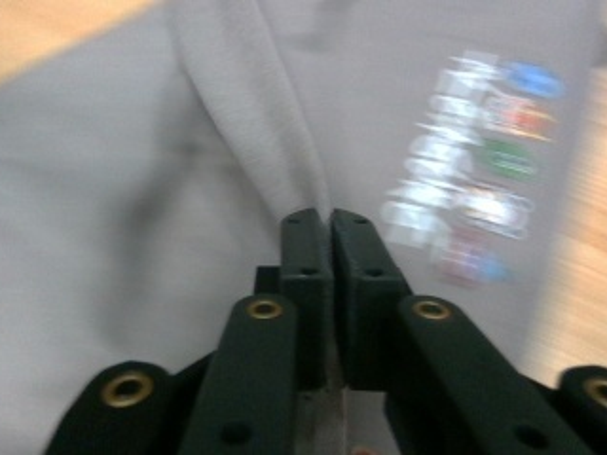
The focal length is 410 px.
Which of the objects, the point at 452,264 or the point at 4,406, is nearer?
the point at 4,406

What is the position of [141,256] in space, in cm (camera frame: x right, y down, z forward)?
(-4.2, 0.8, 10.4)

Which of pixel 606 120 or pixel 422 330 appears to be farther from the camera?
pixel 606 120

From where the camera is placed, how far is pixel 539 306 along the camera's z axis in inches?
5.25

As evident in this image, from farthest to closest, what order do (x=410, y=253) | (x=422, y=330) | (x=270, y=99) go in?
(x=270, y=99) → (x=410, y=253) → (x=422, y=330)

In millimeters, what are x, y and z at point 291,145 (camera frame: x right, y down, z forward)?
(-4, -25, 124)

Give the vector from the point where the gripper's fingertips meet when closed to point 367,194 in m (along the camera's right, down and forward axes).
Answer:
(0.015, -0.016, 0.005)

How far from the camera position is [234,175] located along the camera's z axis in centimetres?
12.0

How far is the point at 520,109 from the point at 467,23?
0.049m

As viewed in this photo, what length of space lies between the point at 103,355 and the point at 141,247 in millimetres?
28

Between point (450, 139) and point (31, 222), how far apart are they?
12.8 centimetres

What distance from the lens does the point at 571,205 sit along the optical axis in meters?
0.154

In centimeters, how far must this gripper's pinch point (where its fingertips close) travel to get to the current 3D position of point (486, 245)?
4.6

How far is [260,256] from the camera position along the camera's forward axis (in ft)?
0.334

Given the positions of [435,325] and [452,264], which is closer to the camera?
[435,325]

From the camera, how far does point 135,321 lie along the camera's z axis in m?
0.094

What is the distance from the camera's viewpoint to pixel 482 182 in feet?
0.409

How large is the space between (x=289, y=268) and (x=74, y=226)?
67 mm

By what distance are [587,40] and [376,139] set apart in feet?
0.430

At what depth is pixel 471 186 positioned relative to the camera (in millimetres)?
123

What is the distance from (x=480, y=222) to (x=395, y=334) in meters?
0.057

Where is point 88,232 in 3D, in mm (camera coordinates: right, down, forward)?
(-58, 1, 107)

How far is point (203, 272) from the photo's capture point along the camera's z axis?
0.100 m

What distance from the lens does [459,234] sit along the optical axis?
0.112 metres

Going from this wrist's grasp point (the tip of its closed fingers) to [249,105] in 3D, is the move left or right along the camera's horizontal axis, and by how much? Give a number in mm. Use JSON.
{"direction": "left", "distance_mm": 21}

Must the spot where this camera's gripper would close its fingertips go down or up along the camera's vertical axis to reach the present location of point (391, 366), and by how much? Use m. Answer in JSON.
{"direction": "down", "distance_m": 0.019}

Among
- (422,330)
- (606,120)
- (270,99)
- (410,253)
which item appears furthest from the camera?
(606,120)
